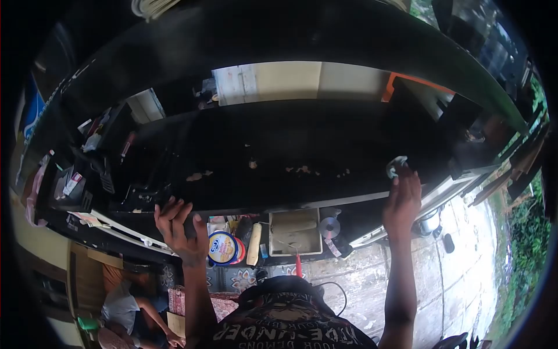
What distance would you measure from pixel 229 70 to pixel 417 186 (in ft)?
1.92

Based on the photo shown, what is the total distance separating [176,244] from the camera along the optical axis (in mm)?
260

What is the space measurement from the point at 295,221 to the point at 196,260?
29.59 inches

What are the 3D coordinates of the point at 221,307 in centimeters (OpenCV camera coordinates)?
(-37.9, 79.4, 83.6)

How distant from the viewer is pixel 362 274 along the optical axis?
1.32 metres

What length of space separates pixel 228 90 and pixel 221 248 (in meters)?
0.61

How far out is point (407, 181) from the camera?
0.28 m

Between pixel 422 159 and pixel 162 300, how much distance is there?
1.60 m

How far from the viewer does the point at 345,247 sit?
0.92 metres

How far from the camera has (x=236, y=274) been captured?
133.1cm

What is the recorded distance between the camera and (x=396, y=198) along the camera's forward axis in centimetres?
28.9

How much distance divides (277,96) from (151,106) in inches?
18.71

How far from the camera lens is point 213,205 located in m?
0.96

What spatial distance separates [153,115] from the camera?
1.690ft

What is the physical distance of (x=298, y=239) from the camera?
0.95 m

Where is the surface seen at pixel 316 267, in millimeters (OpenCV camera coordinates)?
(279, 767, 1371)

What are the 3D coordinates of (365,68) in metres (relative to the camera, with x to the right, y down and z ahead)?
(0.276, -0.367, 0.476)

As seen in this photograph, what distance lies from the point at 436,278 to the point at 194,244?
231.7 cm
